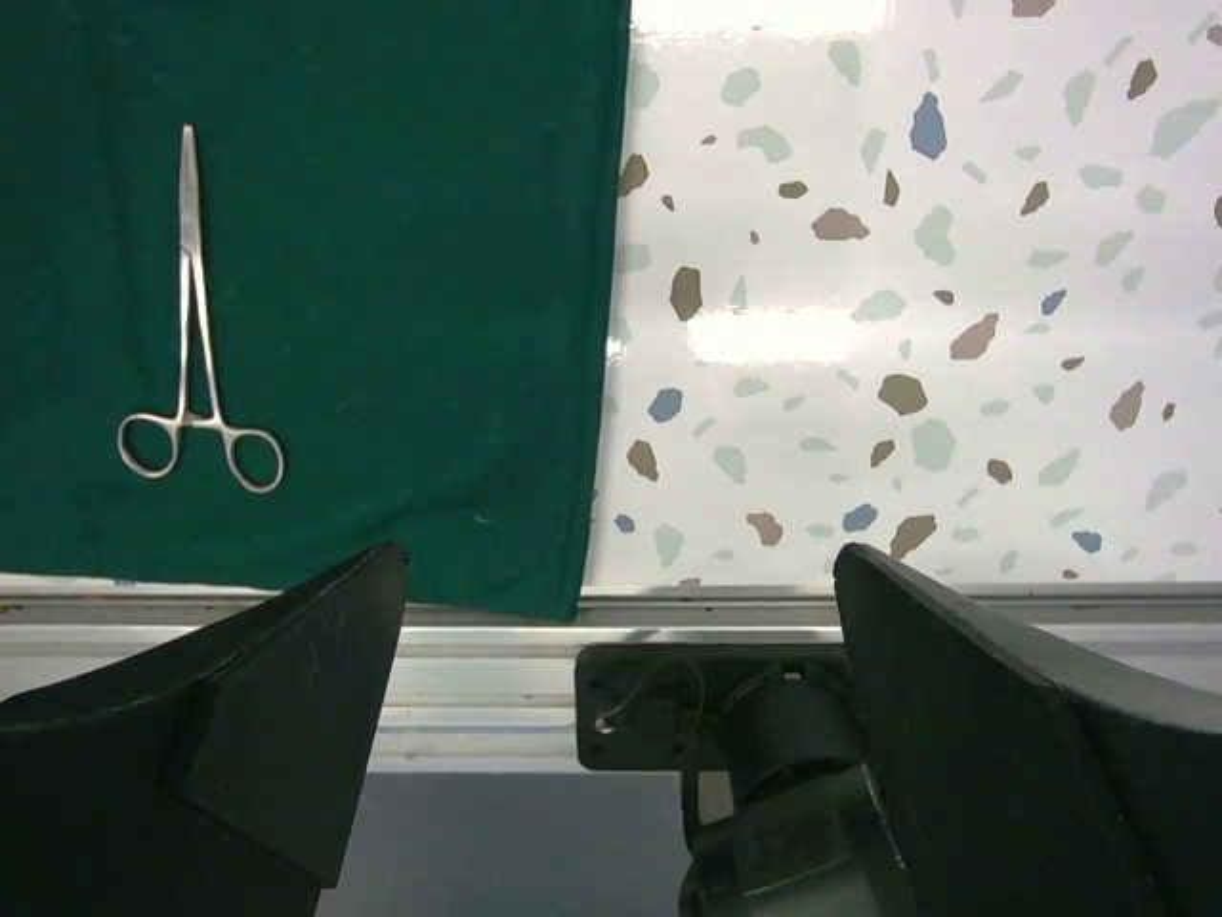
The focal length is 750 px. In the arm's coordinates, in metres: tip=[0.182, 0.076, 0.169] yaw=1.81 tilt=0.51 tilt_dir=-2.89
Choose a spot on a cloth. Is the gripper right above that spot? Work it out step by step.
Cloth: at (409, 161)
Going straight down, the gripper lands at: (626, 369)
Offset right in the picture ≈ -0.078 m
Offset up in the picture ≈ 0.078 m
Picture right, in the arm's axes = (cos(yaw), sin(yaw)) = (cos(1.81), sin(1.81)) = (-0.237, 0.972)
Picture up, in the arm's axes = (-sin(yaw), cos(yaw)) = (-0.972, -0.237)
Move = offset right · picture right + offset up · picture up = -0.078 · (-0.237, 0.972) + 0.078 · (-0.972, -0.237) = (-0.057, -0.094) m
Goal = tip + move = (0.182, 0.076) + (-0.057, -0.094) = (0.125, -0.018) m
Length of the move = √((-0.057)² + (-0.094)²) = 0.110 m
Lined up (within 0.02 m)? 0.110 ≥ 0.02, so no
